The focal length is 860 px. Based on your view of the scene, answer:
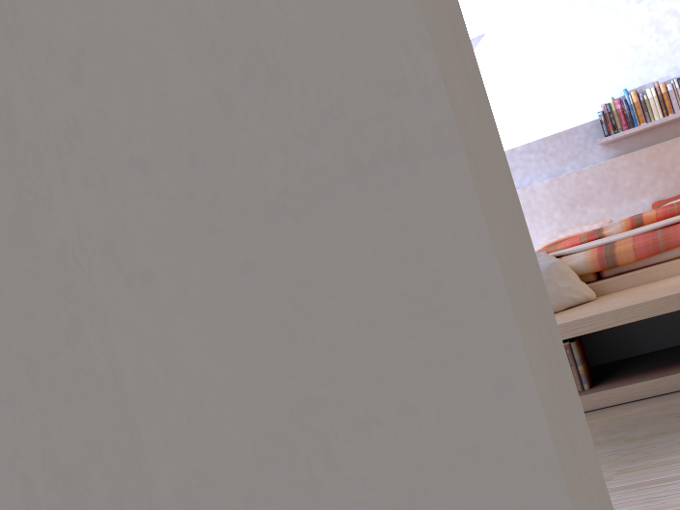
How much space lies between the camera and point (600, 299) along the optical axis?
10.6 feet

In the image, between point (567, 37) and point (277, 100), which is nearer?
point (277, 100)

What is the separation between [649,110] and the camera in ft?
19.3

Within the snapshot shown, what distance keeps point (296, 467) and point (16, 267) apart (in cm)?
46

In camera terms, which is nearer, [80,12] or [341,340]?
[341,340]

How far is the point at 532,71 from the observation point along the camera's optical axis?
637 cm

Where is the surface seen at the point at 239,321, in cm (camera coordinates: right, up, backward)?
(-12, -8, -101)

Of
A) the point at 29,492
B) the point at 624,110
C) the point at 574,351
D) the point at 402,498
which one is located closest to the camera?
the point at 402,498

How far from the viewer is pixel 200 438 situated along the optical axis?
1044 millimetres

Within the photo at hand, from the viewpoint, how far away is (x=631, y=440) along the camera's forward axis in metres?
2.27

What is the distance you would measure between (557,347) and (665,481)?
39.7 inches

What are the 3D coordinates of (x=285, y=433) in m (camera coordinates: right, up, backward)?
(-0.06, -0.21, -1.00)

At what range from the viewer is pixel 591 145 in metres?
6.23

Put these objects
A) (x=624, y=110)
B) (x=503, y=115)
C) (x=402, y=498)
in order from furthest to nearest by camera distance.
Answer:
(x=503, y=115), (x=624, y=110), (x=402, y=498)

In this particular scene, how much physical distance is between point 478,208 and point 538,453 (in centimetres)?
26

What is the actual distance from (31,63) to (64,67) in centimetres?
5

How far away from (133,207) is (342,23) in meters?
0.34

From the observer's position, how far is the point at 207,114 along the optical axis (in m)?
1.01

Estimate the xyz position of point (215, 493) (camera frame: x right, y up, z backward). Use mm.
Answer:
(-151, -289, -1041)

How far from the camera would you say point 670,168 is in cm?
593

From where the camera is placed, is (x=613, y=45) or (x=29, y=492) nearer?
(x=29, y=492)

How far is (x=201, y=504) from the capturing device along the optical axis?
105cm

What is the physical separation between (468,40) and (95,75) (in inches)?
18.3
